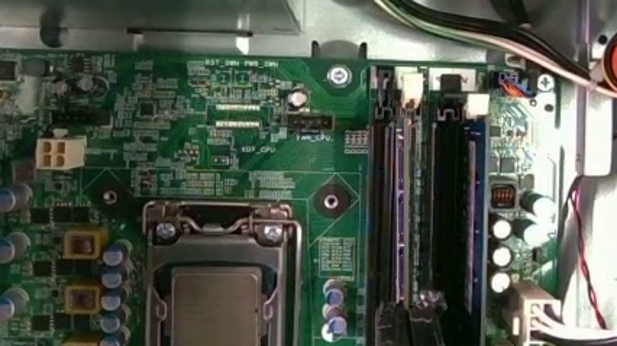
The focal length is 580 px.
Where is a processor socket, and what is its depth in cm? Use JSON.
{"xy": [217, 306], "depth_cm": 19.1}
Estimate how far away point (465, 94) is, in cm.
18.7
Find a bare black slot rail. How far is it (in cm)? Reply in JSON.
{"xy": [455, 181], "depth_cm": 18.8}
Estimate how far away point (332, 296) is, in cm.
19.3
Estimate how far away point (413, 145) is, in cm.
19.4
